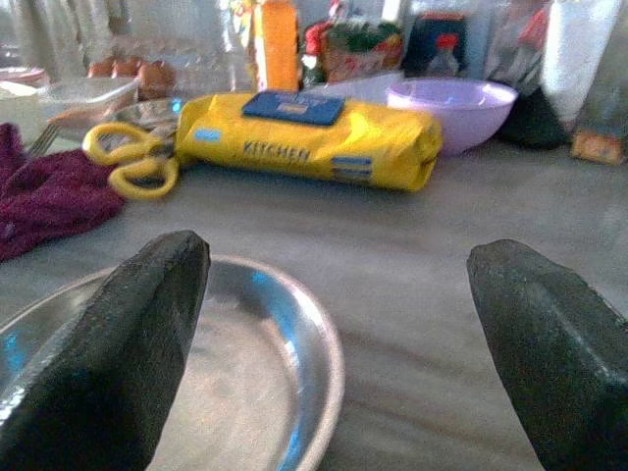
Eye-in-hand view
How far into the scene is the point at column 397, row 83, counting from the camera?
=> Approximately 49.0 centimeters.
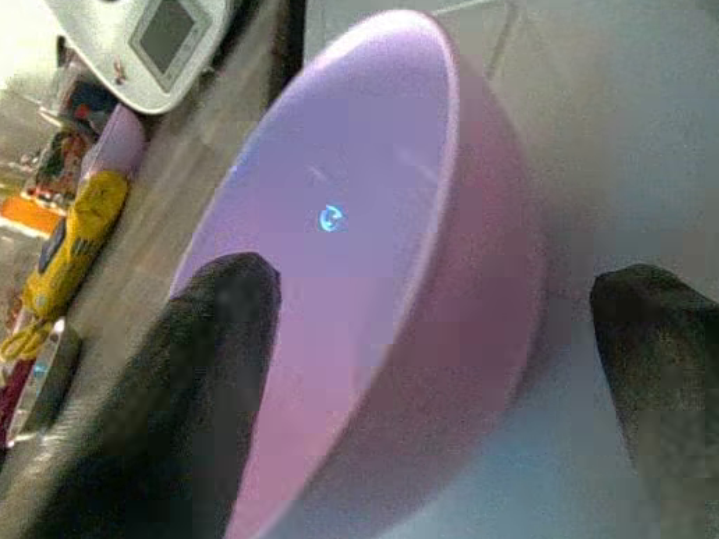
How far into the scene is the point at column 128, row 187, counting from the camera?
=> Approximately 94.1 centimeters.
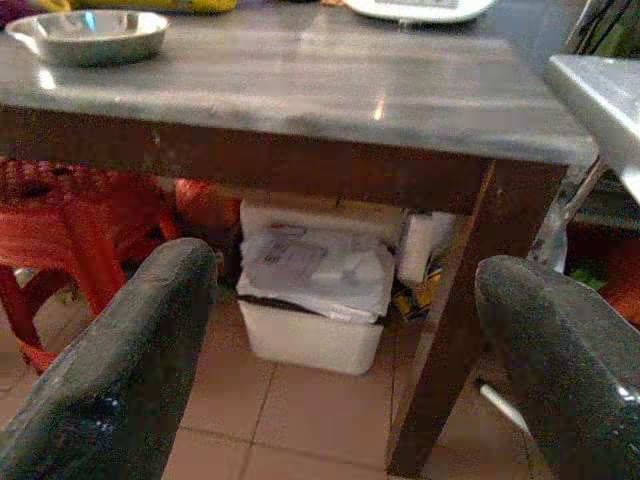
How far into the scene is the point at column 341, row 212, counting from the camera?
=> Approximately 98.6 centimeters.
